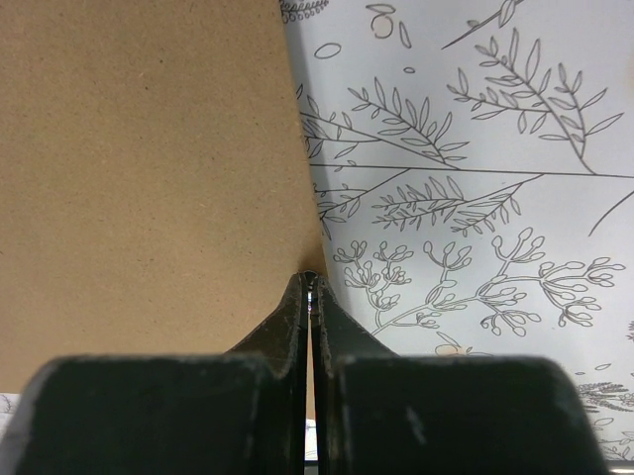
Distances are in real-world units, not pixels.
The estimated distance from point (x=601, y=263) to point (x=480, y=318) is 4.7 cm.
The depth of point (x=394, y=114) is 11.9 cm.
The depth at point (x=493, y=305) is 15.3 cm.
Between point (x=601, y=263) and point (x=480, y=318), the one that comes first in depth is point (x=601, y=263).
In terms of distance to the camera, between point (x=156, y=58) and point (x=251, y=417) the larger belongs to point (x=156, y=58).
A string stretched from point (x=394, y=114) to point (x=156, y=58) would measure 7.2 cm.
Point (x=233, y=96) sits 11.4 cm from the camera.
